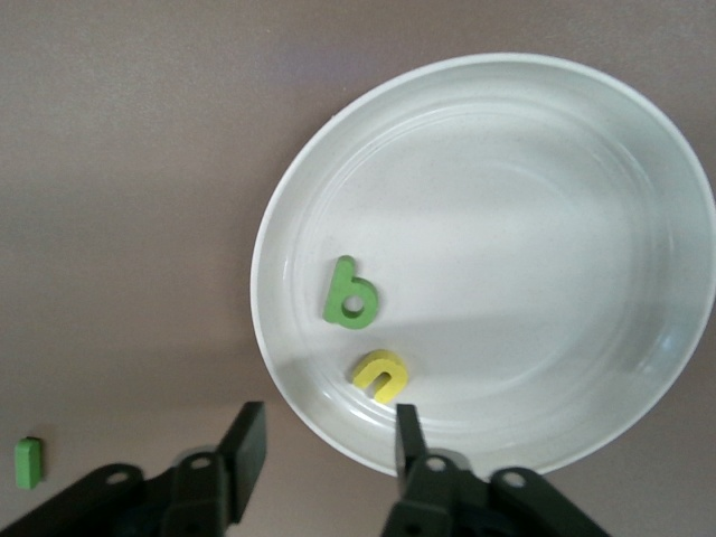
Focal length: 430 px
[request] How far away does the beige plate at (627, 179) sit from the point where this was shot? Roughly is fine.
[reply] Roughly 18 cm.
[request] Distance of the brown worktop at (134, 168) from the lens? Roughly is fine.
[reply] It's about 19 cm away.
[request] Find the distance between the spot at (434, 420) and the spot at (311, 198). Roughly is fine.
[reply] The distance is about 13 cm.
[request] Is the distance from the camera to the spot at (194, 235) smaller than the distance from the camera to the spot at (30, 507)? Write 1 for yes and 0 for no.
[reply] 1
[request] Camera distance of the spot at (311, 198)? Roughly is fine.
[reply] Roughly 19 cm from the viewpoint.
